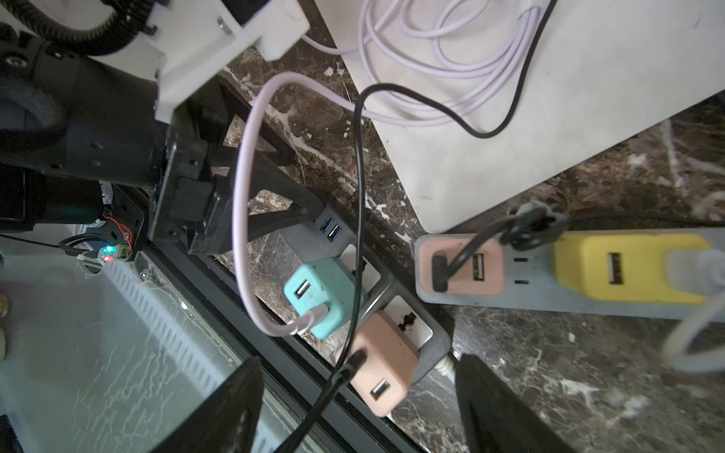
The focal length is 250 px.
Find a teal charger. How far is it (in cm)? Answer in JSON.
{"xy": [323, 282], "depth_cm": 16.0}
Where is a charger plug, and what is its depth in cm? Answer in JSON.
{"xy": [381, 381], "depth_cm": 14.6}
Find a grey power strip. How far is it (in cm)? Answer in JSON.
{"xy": [534, 291], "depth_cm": 15.3}
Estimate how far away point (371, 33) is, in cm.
20.6
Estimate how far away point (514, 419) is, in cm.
6.5
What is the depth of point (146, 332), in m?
0.32
